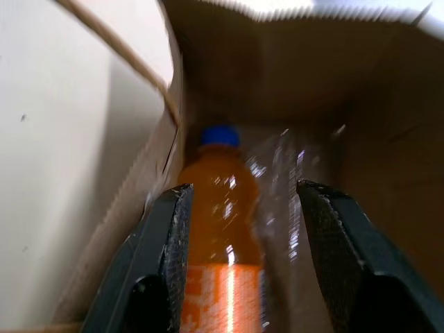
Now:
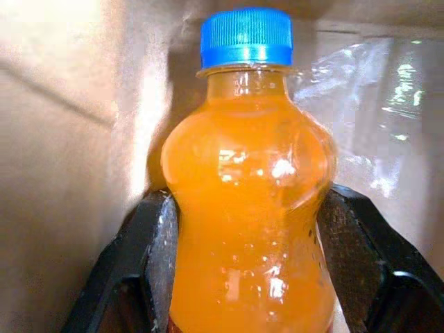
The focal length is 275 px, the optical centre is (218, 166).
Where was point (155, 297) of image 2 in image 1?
on the gripper
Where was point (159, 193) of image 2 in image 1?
on the gripper
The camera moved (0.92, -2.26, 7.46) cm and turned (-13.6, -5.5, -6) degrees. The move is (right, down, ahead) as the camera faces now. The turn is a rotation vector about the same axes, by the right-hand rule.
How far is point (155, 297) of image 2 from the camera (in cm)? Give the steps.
In image 1: it moves with the camera, so can't triangulate
Estimated depth ~ 6.7 cm
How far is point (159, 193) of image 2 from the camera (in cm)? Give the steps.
In image 1: it moves with the camera, so can't triangulate
Estimated depth ~ 8.7 cm
